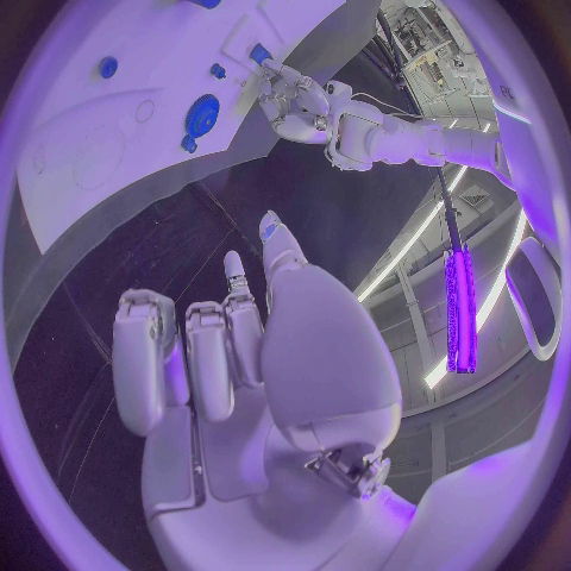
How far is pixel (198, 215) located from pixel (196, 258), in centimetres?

I get 21.0 centimetres.

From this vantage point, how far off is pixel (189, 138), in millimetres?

Maybe 188 millimetres.

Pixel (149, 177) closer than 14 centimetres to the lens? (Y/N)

N

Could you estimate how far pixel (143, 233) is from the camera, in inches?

21.8 inches or so.

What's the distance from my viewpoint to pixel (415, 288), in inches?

I'd say 83.6 inches.

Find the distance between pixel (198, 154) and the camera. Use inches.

10.0 inches.

